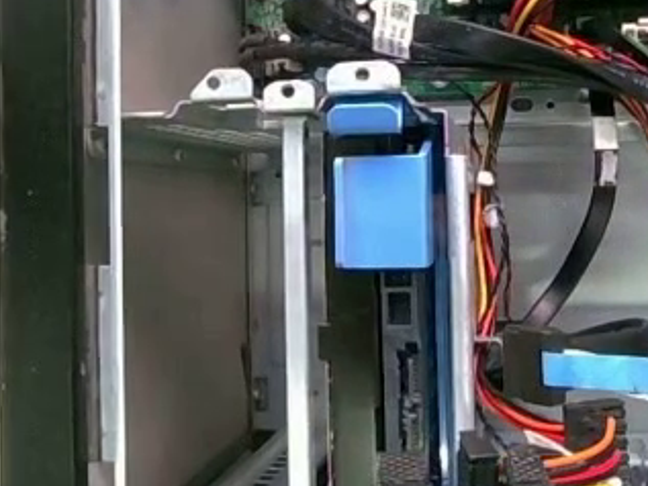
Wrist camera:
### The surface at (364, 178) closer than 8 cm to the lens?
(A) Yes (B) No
B

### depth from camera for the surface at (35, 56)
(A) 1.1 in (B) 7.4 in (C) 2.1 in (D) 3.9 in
B

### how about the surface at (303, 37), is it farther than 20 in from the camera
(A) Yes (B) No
B

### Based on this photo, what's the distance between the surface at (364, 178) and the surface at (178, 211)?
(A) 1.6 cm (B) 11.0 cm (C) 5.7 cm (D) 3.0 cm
B

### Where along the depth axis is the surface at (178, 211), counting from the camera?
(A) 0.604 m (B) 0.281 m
B

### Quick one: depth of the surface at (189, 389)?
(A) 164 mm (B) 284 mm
B

